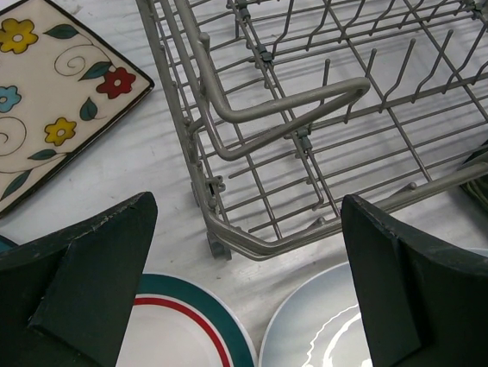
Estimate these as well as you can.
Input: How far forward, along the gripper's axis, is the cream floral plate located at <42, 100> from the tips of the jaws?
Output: 8.0 inches.
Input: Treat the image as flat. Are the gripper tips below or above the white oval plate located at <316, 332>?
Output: Above.
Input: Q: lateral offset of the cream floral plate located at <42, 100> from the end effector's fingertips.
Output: Left 9.2 inches.
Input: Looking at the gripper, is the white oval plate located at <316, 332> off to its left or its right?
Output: Right.
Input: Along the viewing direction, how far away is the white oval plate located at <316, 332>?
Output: 11.7 inches.
